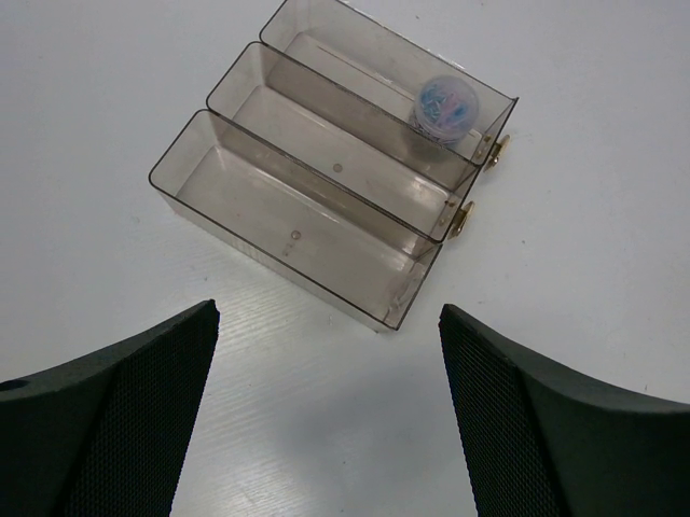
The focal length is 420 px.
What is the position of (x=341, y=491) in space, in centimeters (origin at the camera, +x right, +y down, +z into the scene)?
(-0.2, 19.1, 34.6)

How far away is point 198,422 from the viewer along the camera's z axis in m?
0.34

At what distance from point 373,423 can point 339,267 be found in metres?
0.14

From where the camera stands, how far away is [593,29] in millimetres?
482

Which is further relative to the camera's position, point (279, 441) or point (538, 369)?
point (279, 441)

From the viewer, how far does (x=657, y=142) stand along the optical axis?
18.04 inches

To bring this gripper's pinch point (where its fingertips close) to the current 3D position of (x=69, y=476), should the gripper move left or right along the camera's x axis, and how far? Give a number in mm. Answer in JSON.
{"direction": "left", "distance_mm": 42}

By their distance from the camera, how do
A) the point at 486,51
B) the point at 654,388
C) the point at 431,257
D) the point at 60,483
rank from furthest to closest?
1. the point at 486,51
2. the point at 654,388
3. the point at 431,257
4. the point at 60,483

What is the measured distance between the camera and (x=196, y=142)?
1.188 ft

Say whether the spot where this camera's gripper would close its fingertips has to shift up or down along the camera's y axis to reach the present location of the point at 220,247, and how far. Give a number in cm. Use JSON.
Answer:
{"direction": "up", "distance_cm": 3.0}

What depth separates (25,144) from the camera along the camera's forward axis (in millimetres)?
377

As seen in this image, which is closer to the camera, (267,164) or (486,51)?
(267,164)

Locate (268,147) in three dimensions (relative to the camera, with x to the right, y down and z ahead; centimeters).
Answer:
(-6.0, -9.2, 34.1)

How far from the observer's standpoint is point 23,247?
1.176 ft

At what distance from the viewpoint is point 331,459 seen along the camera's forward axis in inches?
13.81

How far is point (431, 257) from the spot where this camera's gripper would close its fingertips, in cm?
19.9

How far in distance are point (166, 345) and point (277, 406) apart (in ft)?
0.87

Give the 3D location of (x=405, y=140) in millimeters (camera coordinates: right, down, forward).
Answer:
(56, -108, 378)

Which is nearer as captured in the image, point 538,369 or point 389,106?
point 538,369

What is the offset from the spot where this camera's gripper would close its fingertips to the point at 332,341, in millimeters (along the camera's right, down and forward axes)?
(-4, 53, 222)

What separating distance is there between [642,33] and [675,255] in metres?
0.27

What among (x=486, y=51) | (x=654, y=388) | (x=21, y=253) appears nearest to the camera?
(x=21, y=253)

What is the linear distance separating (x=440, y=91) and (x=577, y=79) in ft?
0.65

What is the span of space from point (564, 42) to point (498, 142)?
0.528 feet

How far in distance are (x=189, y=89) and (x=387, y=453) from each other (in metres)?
0.38

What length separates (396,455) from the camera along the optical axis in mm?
357

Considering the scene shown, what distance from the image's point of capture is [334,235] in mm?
391
